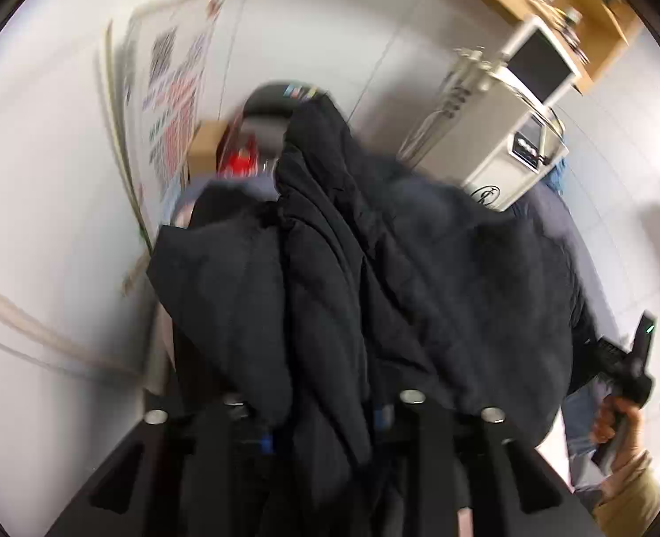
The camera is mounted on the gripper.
The extra depth of the printed poster at <171, 103> over the black padded jacket at <414, 266> is 36.3 cm.
The extra depth of the surface at <231, 70> over the surface at <432, 203> is 57.6 cm.
The extra depth of the surface at <472, 81> over the surface at <373, 357> is 45.6 cm.
The extra depth of the surface at <429, 238> over the surface at <228, 422> is 12.5 cm.
The printed poster at <171, 103> and the surface at <435, 285> sit about 74.9 cm from each other.
The 3D distance between the black padded jacket at <414, 266> and the cream machine at <494, 147> comes to 69.5 cm.
Measured from the camera, the farther of the cream machine at <494, 147> and the surface at <435, 285> is the cream machine at <494, 147>.
